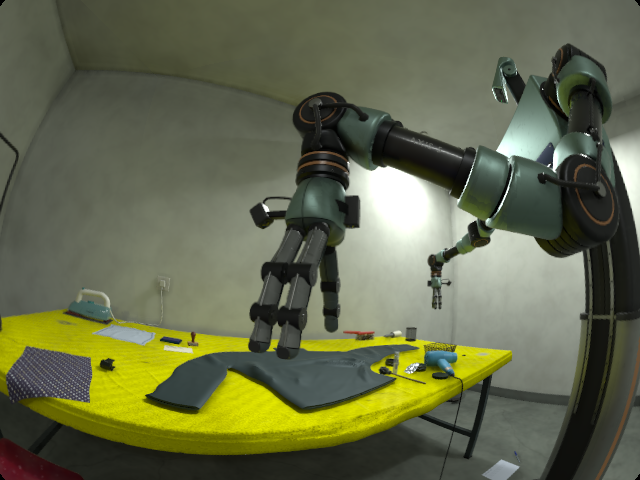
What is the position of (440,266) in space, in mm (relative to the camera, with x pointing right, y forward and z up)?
(627, 1130, -138)

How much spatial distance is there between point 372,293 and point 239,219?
1183 millimetres

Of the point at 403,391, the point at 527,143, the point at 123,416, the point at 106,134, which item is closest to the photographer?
the point at 123,416

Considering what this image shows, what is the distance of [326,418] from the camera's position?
0.462 metres

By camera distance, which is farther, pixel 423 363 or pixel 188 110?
pixel 188 110

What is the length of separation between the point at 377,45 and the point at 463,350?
2.007 meters

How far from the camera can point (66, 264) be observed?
2.967 ft

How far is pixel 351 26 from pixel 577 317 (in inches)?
110.78

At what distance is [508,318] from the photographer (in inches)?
68.42

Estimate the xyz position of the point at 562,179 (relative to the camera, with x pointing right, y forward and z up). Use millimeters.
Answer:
(226, 135, 56)

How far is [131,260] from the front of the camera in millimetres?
1148

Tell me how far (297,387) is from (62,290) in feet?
5.275

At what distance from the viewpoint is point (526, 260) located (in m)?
1.681

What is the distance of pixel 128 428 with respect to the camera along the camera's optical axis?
0.247m

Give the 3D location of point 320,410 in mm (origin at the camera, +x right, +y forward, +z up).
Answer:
(1, 505, -437)

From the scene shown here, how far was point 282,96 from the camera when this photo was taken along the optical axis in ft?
5.805

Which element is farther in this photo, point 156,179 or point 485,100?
point 485,100

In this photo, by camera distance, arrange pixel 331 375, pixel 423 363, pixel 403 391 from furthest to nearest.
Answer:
1. pixel 423 363
2. pixel 331 375
3. pixel 403 391

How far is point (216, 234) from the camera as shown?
1.433 meters

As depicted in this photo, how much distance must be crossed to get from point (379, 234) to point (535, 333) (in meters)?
1.816

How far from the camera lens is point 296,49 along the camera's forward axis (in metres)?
1.289

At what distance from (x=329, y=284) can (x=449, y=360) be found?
0.931 metres

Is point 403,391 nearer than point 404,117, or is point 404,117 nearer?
point 403,391
